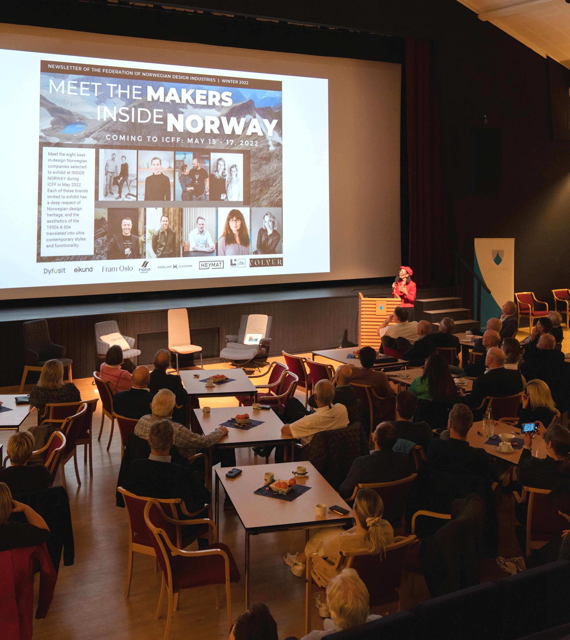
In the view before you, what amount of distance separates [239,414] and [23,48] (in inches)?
259

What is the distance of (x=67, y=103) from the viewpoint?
29.1 ft

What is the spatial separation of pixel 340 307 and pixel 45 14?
621 centimetres

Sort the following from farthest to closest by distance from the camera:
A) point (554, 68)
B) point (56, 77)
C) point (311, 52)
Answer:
point (554, 68) > point (311, 52) > point (56, 77)

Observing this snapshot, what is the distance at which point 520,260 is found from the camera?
13195 mm

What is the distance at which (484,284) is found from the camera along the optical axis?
12.0m

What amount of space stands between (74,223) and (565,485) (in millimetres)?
7784

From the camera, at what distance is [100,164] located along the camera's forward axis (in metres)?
9.21

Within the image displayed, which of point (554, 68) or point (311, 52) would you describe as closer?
point (311, 52)

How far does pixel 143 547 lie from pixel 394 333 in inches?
195

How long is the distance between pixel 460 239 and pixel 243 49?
539 centimetres

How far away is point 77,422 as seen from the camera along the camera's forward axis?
15.8 ft

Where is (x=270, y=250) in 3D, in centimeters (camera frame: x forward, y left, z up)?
(1070, 24, 119)

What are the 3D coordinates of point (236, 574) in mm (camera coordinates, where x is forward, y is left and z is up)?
(3287, 253, -1339)

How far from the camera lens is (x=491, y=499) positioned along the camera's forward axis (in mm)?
3637

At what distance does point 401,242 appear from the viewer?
12.2 meters

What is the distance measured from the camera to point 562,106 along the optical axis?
13359 mm

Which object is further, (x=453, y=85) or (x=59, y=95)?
(x=453, y=85)

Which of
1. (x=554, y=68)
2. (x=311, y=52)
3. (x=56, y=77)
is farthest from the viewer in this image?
(x=554, y=68)

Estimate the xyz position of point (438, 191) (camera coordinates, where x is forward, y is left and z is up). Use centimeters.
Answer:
(1198, -295, 247)

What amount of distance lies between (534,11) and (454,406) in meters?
10.2

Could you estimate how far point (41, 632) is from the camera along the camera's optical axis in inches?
130

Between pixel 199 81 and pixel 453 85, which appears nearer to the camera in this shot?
pixel 199 81
